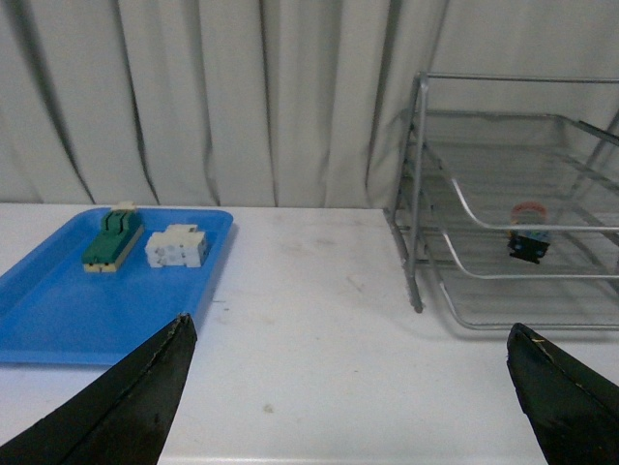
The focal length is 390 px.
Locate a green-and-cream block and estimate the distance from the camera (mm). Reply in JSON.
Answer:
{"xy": [110, 240], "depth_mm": 585}

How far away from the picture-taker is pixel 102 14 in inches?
22.03

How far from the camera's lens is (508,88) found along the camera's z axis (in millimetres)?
616

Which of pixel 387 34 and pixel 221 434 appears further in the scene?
pixel 387 34

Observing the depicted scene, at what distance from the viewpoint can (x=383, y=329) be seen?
1.558 feet

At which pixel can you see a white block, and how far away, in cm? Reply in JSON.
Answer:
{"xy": [174, 248], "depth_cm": 56.5}

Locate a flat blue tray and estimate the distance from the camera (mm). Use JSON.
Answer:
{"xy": [57, 299], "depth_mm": 517}

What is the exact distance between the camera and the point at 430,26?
1.864ft

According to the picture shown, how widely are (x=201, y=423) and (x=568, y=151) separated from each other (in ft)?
2.296

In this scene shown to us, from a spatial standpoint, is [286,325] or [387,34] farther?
[387,34]

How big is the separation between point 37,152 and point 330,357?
0.632 m

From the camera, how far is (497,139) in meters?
0.665

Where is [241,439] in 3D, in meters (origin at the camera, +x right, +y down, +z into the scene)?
(-0.062, 0.185, 0.353)

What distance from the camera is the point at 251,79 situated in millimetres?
604

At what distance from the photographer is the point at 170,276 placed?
1.843 feet

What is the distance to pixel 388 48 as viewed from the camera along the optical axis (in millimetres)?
595

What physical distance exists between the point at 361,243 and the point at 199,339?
0.310m

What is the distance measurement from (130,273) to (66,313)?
0.099 metres

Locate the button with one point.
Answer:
[529,236]

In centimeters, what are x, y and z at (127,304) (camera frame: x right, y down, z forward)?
(-24.2, 8.8, 51.0)

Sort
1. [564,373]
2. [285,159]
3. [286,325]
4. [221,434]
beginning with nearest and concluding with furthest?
[564,373] < [221,434] < [286,325] < [285,159]

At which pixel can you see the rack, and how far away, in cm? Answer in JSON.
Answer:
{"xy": [418, 195], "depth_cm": 50.7}
